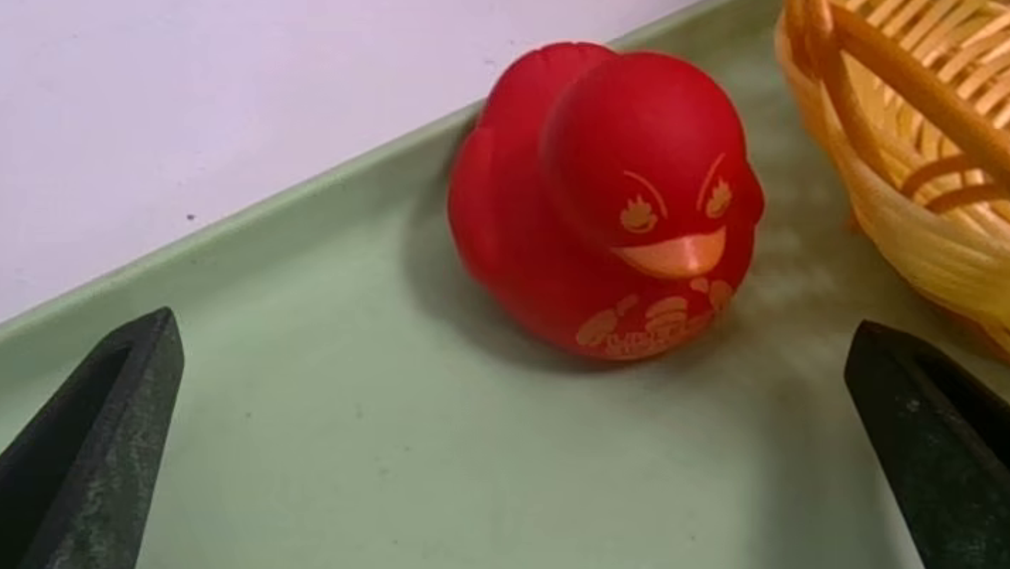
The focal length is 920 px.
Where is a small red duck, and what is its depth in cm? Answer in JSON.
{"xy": [603, 184], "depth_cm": 11.0}
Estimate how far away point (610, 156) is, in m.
0.109
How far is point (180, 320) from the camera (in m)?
0.146
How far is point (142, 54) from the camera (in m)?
0.186
